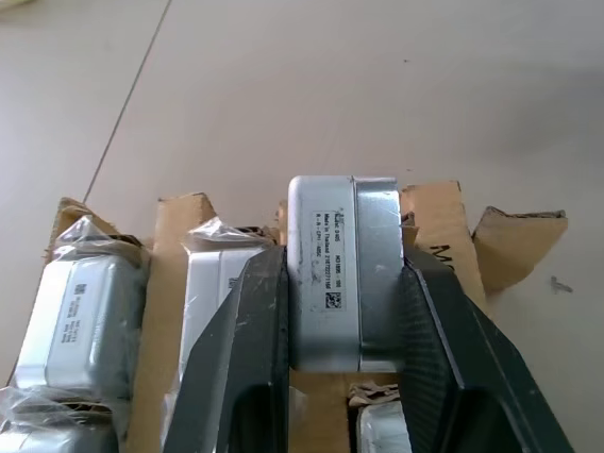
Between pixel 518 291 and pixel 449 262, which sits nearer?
pixel 449 262

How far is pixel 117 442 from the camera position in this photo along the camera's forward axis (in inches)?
4.45

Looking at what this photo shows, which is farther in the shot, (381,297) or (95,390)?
(95,390)

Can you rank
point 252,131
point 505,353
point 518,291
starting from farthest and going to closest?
point 252,131
point 518,291
point 505,353

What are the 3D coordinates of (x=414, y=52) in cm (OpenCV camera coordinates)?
(6.0, -9.4, 22.6)

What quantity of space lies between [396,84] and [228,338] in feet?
0.612

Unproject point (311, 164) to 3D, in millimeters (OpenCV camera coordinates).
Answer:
(4, -29, 196)

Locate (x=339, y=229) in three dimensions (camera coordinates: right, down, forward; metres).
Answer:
(0.008, 0.001, 0.085)

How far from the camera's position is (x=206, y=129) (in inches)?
8.31

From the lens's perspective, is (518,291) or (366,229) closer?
(366,229)

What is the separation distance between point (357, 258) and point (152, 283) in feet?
0.271

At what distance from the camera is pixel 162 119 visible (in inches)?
8.52

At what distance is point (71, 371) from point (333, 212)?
0.279ft

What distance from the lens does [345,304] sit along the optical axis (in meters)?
0.080

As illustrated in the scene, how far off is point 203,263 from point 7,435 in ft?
0.222

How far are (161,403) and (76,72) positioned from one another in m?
0.203

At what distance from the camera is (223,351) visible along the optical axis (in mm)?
63

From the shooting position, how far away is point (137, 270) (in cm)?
13.6

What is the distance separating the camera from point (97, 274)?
0.126m

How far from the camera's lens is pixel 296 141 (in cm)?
20.3

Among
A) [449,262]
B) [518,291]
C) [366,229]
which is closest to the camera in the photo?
[366,229]

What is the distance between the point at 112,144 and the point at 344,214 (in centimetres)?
16.7

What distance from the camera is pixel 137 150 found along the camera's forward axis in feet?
0.681
